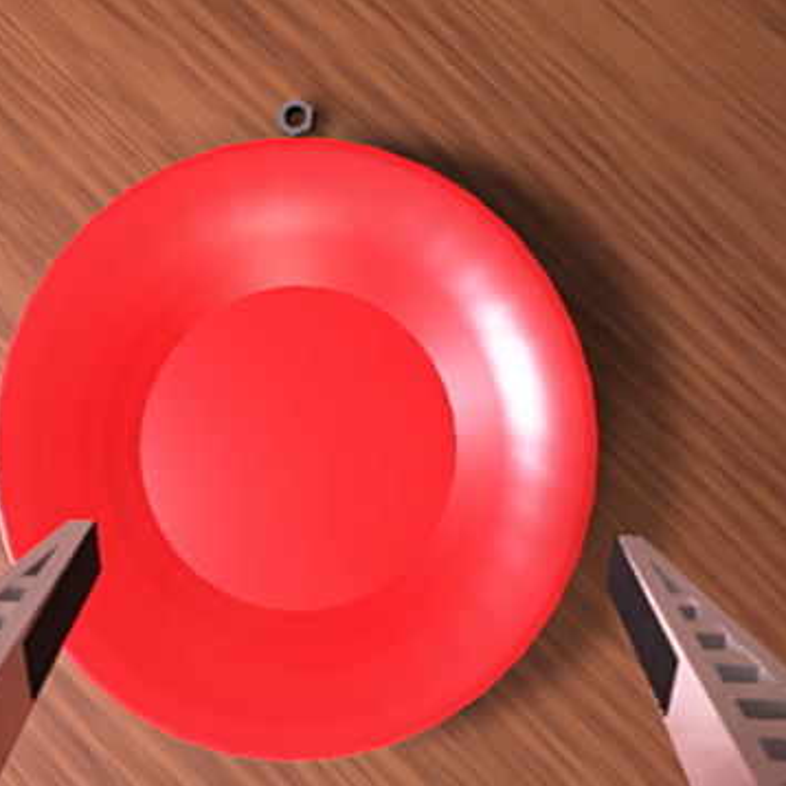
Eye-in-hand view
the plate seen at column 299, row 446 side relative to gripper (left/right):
Left
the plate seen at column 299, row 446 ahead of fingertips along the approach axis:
0.088 meters
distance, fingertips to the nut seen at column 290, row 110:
0.149 meters
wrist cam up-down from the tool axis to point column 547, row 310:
Up by 0.023 meters
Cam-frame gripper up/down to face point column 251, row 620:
Down
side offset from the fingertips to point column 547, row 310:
Right by 0.047 meters
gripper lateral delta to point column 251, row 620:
Left by 0.031 meters
